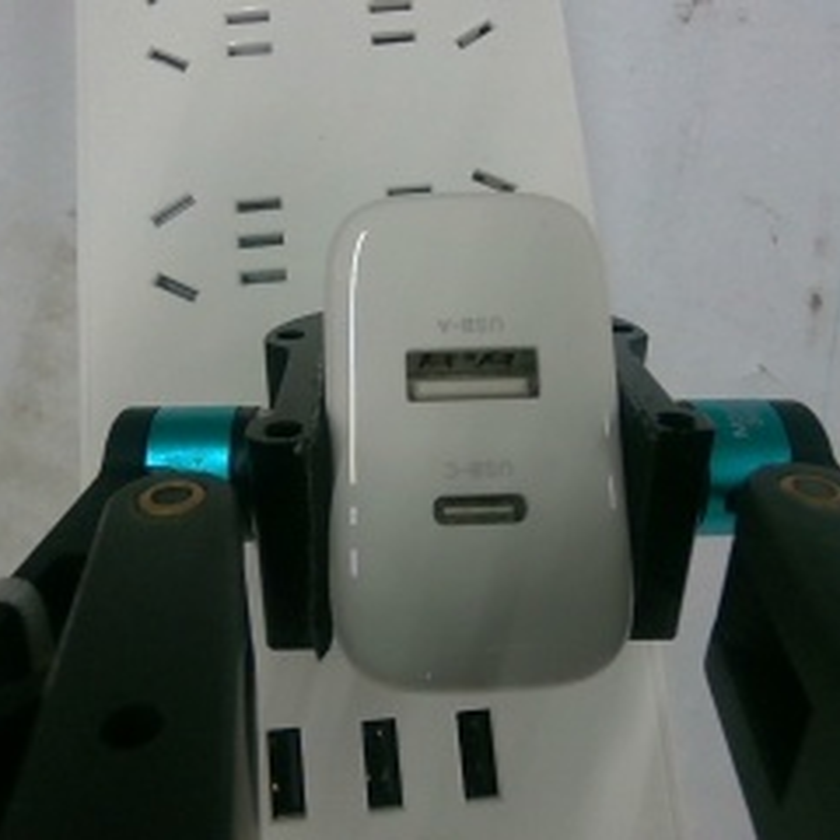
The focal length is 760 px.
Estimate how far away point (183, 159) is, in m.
0.129
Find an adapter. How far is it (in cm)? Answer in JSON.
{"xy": [477, 498], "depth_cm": 8.6}
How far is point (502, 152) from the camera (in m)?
0.128
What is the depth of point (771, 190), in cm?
15.9
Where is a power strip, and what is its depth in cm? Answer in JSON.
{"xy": [278, 113], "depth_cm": 13.0}
